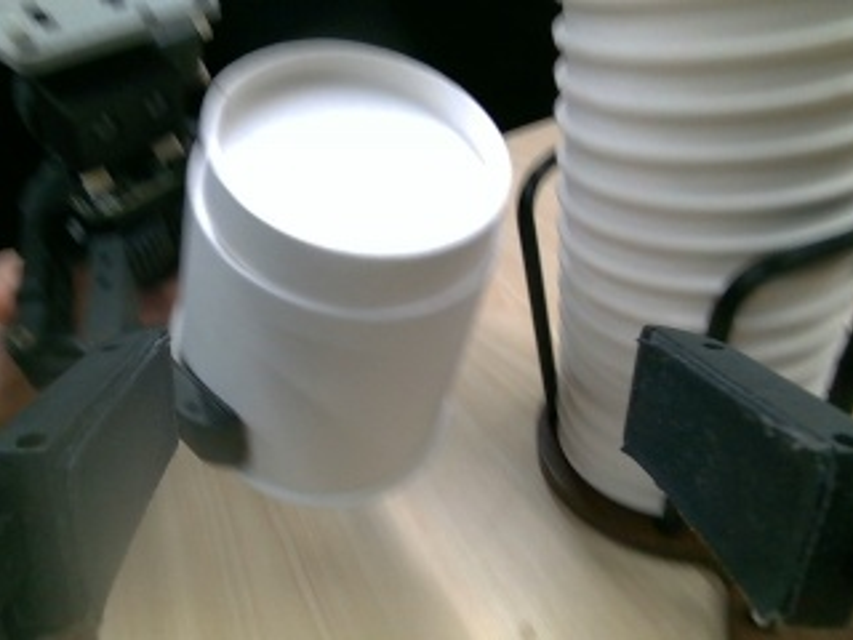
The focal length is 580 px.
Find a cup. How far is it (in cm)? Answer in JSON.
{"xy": [339, 268], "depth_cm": 9.9}
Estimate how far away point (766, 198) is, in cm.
13.9
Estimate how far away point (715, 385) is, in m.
0.077
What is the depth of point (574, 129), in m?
0.166
